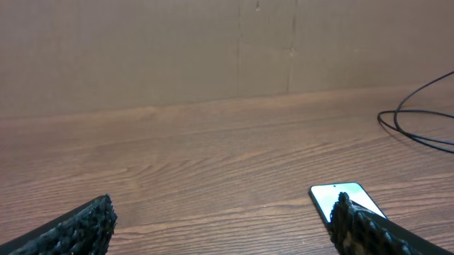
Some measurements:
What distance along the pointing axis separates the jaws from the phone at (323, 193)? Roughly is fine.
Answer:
17 cm ahead.
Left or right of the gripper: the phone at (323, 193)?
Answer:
For the phone at (323, 193), it's right.
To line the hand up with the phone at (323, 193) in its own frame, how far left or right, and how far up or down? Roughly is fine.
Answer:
Go 13 cm right and 15 cm down.
